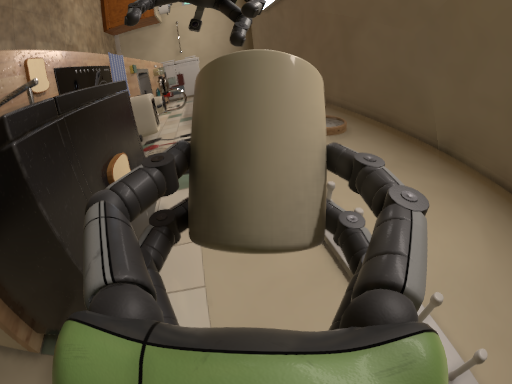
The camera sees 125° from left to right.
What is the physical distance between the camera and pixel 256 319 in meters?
0.383

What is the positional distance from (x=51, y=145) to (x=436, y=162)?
4.021ft

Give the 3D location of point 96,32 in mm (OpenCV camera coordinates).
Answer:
(-2313, -2313, 2282)

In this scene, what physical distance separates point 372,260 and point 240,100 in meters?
0.081

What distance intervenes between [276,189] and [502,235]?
80.2cm

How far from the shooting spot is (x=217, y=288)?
45.2 centimetres

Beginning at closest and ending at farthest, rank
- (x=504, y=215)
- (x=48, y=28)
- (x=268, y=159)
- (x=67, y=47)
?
(x=268, y=159) → (x=504, y=215) → (x=48, y=28) → (x=67, y=47)

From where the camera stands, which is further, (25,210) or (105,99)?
(105,99)

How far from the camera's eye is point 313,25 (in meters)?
1.737

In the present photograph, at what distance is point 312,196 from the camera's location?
0.103 metres

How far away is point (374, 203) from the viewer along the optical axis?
85 millimetres

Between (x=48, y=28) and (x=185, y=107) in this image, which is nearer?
(x=48, y=28)

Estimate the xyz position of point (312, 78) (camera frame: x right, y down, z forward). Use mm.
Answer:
(29, -58, 108)

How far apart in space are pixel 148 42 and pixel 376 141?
4.106 metres

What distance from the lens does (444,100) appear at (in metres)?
0.815

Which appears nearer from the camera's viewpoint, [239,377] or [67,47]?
[239,377]

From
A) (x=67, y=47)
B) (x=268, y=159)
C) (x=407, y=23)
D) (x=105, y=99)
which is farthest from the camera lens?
(x=67, y=47)

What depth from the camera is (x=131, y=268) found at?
50 millimetres

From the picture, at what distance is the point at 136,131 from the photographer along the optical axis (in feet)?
1.956

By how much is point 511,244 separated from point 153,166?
0.848 metres

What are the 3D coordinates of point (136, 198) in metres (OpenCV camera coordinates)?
(-0.047, 0.003, 0.084)

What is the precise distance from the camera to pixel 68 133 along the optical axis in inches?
9.94

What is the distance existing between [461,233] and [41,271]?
902mm
